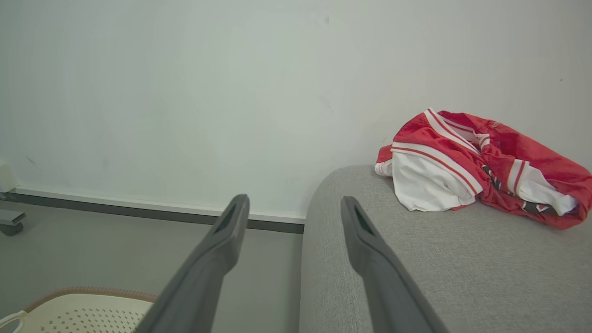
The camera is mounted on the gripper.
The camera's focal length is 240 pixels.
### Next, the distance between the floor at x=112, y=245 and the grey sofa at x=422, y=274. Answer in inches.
32in.

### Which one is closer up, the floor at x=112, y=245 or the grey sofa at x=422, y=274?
The grey sofa.

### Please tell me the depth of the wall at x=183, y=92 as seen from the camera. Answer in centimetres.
59cm.

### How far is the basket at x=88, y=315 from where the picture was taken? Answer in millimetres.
393mm.

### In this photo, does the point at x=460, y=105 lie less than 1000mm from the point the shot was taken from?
Yes.

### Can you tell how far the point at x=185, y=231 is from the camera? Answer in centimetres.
74cm.

